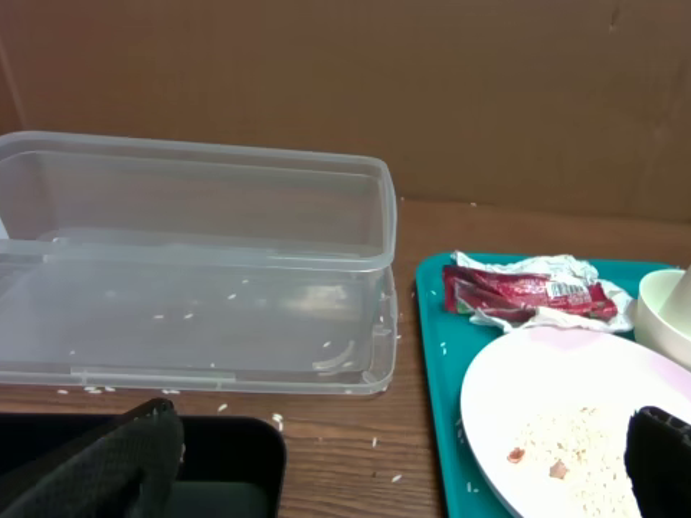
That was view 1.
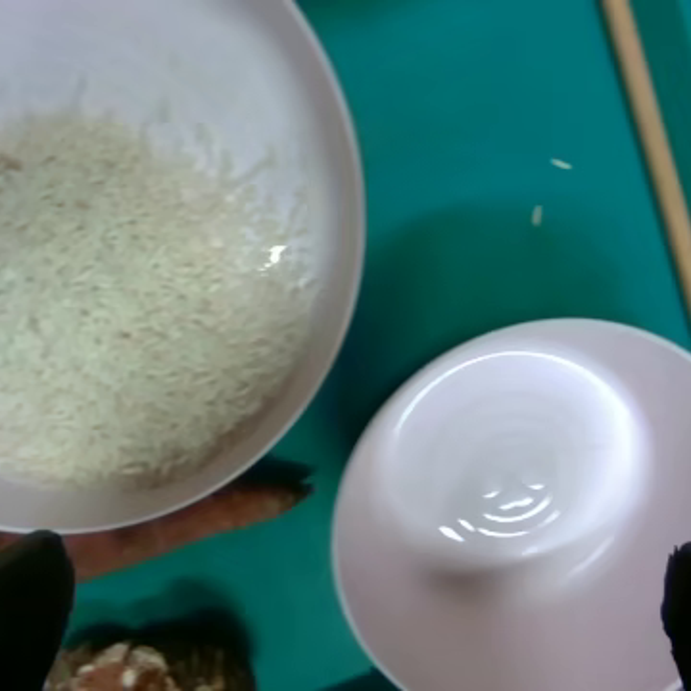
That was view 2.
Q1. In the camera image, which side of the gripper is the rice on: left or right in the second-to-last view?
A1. right

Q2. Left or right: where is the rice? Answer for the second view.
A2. left

